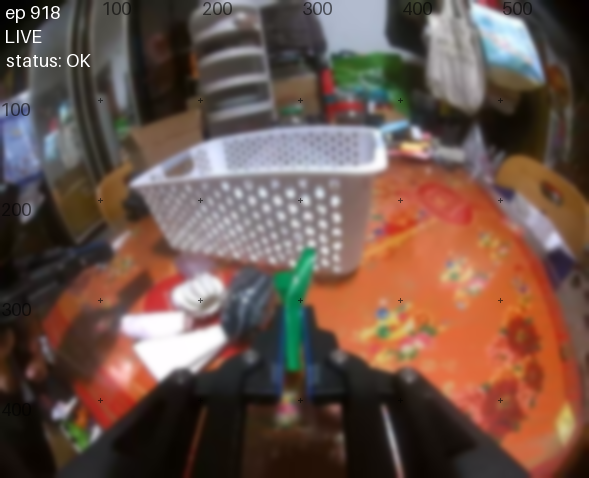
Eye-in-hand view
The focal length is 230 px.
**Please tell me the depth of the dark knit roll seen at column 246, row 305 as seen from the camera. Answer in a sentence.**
Looking through the camera, the dark knit roll seen at column 246, row 305 is about 6.9 inches away.

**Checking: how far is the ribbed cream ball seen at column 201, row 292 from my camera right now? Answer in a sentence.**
The estimated depth of the ribbed cream ball seen at column 201, row 292 from the camera is 7.7 inches.

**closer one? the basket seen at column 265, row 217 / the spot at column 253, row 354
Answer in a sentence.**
Between the basket seen at column 265, row 217 and the spot at column 253, row 354, the one more in the foreground is the spot at column 253, row 354.

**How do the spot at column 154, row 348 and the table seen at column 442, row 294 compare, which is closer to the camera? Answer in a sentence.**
The spot at column 154, row 348 and the table seen at column 442, row 294 differ in depth, and the closer of them is the spot at column 154, row 348.

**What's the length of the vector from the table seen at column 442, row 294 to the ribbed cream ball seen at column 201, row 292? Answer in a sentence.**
The ribbed cream ball seen at column 201, row 292 lies at a distance from the table seen at column 442, row 294 of about 9.6 inches.

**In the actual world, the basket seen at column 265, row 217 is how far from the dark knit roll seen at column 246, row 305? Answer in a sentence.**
From the basket seen at column 265, row 217 to the dark knit roll seen at column 246, row 305 it is 3.0 inches.

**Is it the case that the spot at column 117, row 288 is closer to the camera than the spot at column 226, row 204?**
nope

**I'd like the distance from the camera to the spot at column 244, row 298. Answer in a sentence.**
In this image, the depth of the spot at column 244, row 298 is roughly 7.0 inches.

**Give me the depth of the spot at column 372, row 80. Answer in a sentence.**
The spot at column 372, row 80 appears at a camera distance of 31.1 inches.

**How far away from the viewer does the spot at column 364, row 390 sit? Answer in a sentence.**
Seen from the camera, the spot at column 364, row 390 lies at a depth of 2.2 inches.

